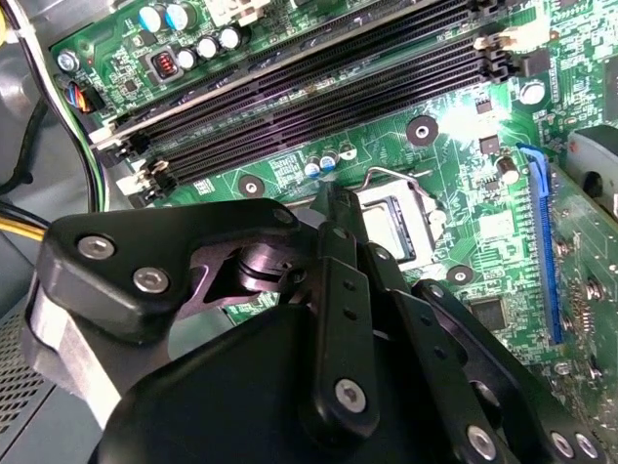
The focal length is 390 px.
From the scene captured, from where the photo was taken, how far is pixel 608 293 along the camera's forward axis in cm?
11.3

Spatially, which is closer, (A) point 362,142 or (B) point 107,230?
(B) point 107,230

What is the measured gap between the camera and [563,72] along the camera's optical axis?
0.131 m

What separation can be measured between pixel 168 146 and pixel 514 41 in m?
0.133

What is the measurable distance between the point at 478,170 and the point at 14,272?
256mm

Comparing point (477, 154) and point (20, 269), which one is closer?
point (477, 154)

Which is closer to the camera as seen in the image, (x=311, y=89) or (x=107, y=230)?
(x=107, y=230)

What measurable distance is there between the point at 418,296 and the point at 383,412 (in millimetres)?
54

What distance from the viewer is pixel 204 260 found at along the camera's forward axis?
92 millimetres

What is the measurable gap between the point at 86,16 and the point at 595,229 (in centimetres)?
18.7

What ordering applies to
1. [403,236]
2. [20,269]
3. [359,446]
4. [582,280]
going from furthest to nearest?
[20,269]
[403,236]
[582,280]
[359,446]

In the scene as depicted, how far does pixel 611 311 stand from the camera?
0.114 metres

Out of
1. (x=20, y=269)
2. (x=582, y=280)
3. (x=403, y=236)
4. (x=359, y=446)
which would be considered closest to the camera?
(x=359, y=446)

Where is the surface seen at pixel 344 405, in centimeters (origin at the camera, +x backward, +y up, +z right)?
(-6.1, -2.8, 0.6)

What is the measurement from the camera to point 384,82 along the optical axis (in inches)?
5.36

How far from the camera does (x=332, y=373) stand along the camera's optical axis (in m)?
0.066

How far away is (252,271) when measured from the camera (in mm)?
113

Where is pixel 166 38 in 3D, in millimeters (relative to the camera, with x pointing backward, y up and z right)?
(-140, 71, -52)

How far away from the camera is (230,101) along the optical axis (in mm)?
146

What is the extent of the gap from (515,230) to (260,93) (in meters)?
0.122

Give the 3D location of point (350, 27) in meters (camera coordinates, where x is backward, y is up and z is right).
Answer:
(-0.108, 0.058, 0.012)

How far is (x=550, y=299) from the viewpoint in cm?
17.4
